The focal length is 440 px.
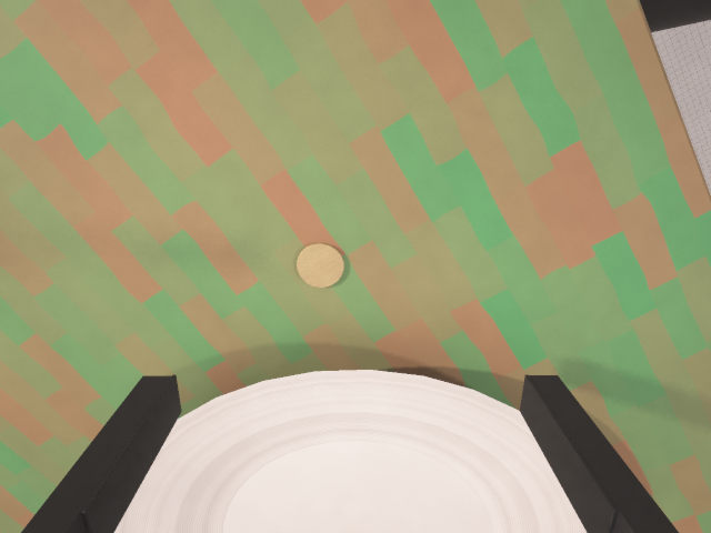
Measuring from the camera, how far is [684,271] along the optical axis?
0.20m

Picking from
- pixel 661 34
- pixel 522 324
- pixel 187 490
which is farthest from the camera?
pixel 661 34

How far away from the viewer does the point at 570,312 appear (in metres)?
0.20

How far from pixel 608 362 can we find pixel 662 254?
0.186 feet

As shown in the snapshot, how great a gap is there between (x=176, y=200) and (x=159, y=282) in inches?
1.58

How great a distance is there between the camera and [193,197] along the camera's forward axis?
187mm

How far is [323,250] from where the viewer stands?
193 mm

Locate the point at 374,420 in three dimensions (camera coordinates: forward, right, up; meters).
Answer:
(0.216, 0.010, -0.075)

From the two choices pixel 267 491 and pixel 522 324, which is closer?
pixel 522 324

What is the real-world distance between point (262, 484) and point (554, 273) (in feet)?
0.61

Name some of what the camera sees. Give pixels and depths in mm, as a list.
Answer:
- coin (320, 264): 195 mm

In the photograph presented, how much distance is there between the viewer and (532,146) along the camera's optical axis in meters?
0.18

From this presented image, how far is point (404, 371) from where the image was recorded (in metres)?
0.22

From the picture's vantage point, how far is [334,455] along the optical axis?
0.23 meters

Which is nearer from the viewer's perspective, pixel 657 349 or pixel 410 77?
pixel 410 77

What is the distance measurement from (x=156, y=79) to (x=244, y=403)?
0.14 m

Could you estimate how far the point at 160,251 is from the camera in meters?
0.20

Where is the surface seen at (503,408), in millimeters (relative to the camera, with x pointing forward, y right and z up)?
(196, 66, -63)
